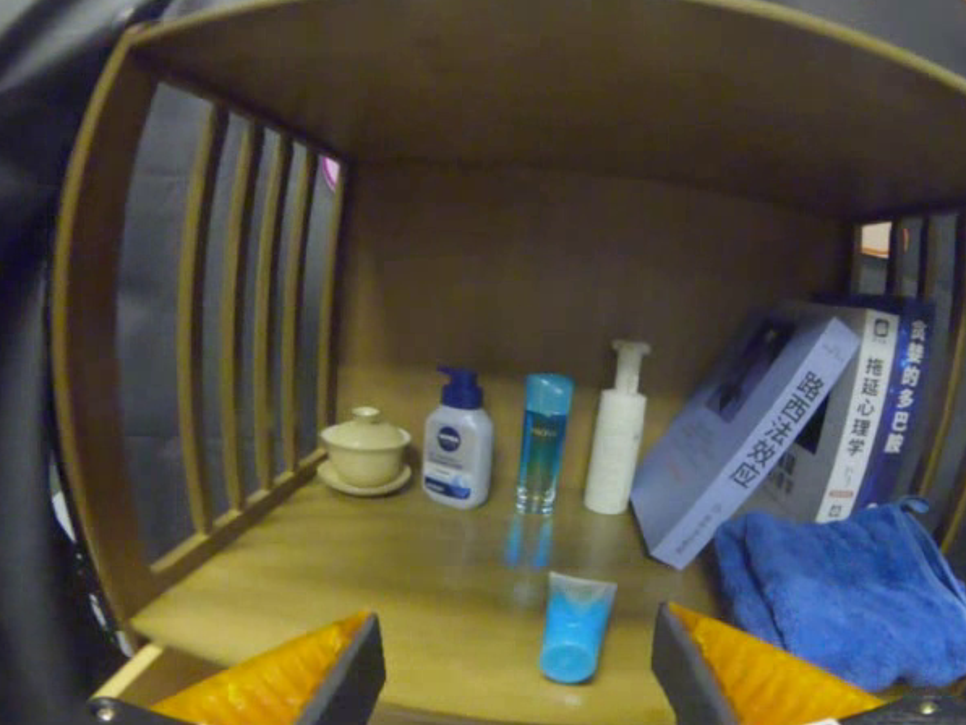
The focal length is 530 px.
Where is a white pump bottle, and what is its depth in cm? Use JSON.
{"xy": [615, 428], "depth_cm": 47.7}
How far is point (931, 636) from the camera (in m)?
0.206
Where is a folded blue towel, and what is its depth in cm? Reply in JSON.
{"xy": [856, 592], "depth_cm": 25.7}
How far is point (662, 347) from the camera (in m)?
0.519
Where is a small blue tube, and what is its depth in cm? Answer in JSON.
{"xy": [576, 630], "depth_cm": 25.5}
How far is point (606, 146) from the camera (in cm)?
38.4
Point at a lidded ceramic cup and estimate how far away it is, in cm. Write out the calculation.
Location: (367, 450)
Edge pixels: (324, 451), (407, 451)
Apparent span = 407 - 324 = 83 px
Actual span ~ 7.6 cm
Depth = focal length * actual span / apparent span = 530 * 7.6 / 83 = 48.5 cm
